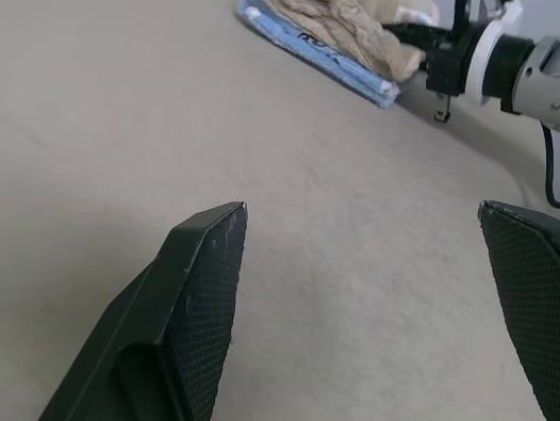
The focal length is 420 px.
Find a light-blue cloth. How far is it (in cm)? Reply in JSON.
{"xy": [313, 50], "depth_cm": 36.4}
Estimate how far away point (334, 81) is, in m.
0.372
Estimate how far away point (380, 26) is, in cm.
34.6
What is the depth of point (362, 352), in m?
0.180
